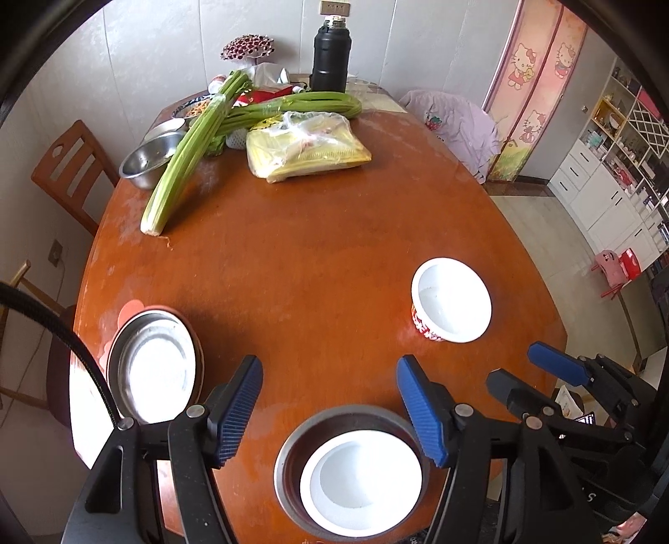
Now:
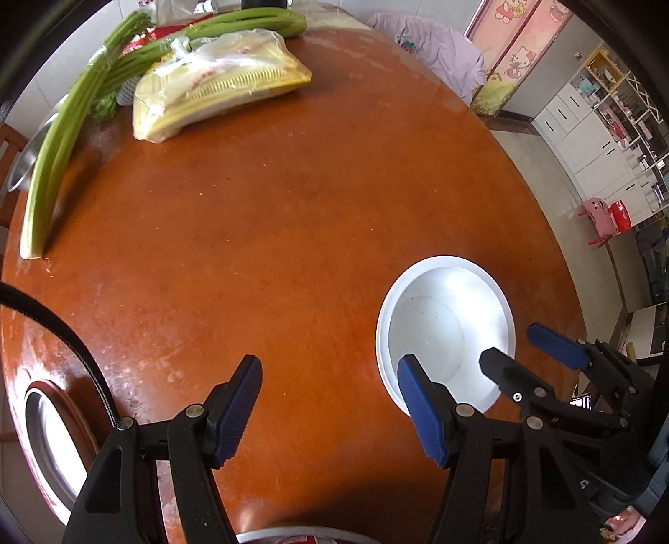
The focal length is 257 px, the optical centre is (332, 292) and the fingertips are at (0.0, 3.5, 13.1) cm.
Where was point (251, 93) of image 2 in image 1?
[336, 164]
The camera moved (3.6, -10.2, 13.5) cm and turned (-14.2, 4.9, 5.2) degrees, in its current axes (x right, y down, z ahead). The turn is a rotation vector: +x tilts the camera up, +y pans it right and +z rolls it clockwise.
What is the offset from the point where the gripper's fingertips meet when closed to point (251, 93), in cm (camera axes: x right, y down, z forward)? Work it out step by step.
In image 1: (336, 164)
Lens distortion: too large to triangulate
Estimated depth ≈ 20.2 cm
Right of the camera ≈ -8.5 cm
Down from the camera ≈ -21.0 cm
Offset = (right, down, depth) - fingertips = (-8.5, -21.0, 20.2) - (0.0, 3.5, 13.1) = (-8.5, -24.5, 7.1) cm
Between the fingers? no
